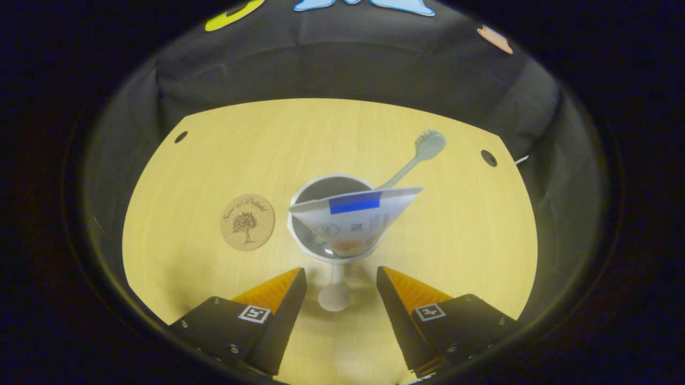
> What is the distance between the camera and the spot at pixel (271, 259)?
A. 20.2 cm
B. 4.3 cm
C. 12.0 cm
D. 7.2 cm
A
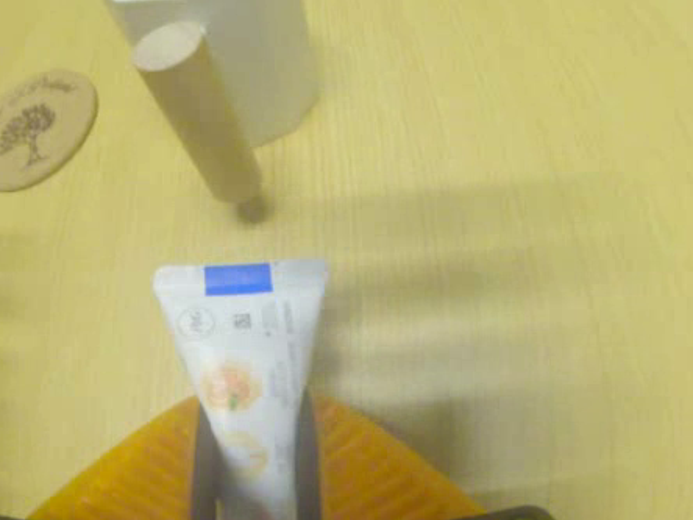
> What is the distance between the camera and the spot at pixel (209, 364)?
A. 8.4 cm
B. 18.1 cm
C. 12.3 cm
C
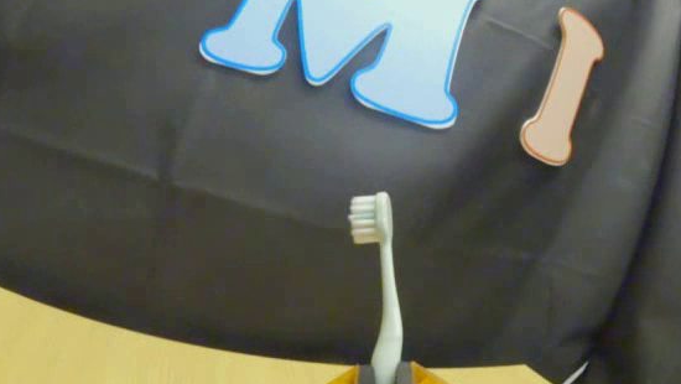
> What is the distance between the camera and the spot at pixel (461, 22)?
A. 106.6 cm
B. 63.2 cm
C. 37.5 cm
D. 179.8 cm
B
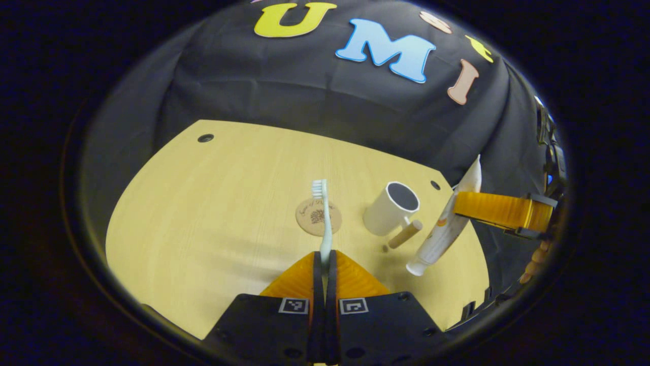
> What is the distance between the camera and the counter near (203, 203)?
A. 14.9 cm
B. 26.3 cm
B
